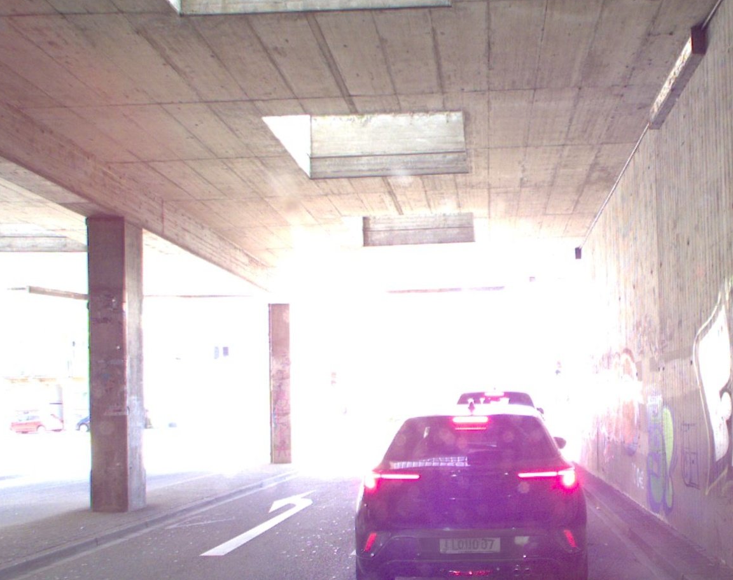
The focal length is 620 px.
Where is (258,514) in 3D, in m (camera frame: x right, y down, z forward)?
(-1.45, 3.12, 8.72)

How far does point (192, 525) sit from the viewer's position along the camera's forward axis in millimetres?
8203

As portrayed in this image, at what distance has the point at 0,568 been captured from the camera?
6045mm

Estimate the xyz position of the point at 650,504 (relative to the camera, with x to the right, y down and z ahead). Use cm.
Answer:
(364, 268, 707)

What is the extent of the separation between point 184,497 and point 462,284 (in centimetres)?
970

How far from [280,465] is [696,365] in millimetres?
11528

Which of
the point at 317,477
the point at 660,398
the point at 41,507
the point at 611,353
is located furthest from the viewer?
the point at 317,477

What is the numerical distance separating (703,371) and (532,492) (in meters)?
2.44

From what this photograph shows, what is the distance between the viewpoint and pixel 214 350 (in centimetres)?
5191

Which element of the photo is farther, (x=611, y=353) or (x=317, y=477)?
(x=317, y=477)

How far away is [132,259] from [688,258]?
759 cm

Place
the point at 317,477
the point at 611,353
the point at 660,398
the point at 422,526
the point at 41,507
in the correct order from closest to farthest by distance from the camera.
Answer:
the point at 422,526, the point at 660,398, the point at 611,353, the point at 41,507, the point at 317,477

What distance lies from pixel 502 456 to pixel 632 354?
489 cm

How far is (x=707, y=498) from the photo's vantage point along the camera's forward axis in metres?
5.07

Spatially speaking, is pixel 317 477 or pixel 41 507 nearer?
pixel 41 507

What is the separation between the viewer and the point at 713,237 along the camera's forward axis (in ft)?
17.2

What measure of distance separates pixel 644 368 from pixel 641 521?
2.03 m

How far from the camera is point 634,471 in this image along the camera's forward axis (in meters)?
8.11

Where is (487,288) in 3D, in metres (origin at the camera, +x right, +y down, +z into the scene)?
(3.58, -0.01, 17.74)

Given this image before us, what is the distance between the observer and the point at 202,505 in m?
9.72

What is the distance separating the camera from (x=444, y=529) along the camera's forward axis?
4.19 metres

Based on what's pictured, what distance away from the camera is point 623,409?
8771mm
